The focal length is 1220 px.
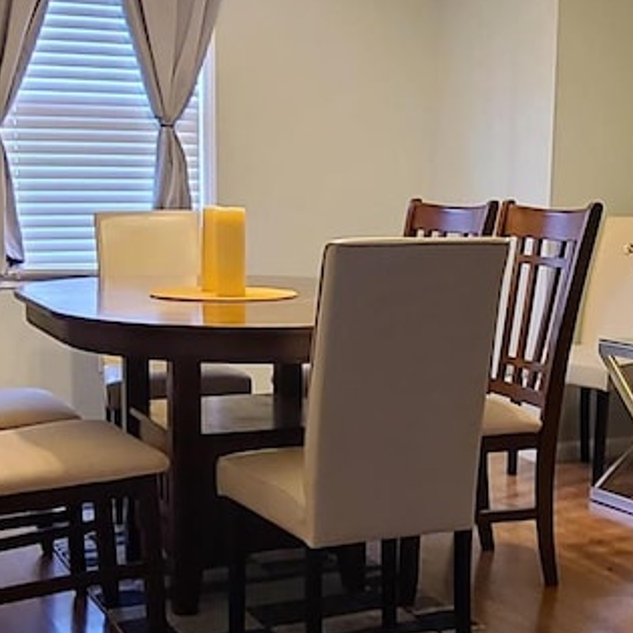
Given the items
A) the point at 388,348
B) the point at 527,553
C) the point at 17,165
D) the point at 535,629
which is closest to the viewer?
the point at 388,348

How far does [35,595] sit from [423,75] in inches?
136

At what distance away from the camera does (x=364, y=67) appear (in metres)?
5.34

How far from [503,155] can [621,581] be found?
224 centimetres

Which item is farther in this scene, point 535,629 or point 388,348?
point 535,629

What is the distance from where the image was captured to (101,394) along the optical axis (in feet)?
16.3

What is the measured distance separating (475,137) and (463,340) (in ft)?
9.81

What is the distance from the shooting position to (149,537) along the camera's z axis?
2.73 metres

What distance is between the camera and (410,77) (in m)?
5.43

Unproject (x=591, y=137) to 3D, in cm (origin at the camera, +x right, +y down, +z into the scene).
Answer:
(109, -70, 483)

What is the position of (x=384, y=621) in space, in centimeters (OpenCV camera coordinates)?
(16, 74, 290)

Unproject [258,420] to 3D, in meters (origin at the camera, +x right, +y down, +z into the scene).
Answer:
(-0.16, 0.28, 3.25)

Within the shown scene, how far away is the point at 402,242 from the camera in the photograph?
2.25m

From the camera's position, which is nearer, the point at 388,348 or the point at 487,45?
the point at 388,348

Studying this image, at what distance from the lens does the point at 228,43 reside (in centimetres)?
509

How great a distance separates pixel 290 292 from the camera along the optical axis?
3.39 metres

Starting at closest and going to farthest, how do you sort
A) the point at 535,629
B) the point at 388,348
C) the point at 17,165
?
the point at 388,348 < the point at 535,629 < the point at 17,165

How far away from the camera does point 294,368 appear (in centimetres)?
342

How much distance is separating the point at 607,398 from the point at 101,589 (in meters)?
2.17

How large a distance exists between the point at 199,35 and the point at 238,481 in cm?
272

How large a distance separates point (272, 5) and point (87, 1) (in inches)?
29.8

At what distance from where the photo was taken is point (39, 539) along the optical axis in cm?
290

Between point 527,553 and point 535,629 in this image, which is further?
point 527,553
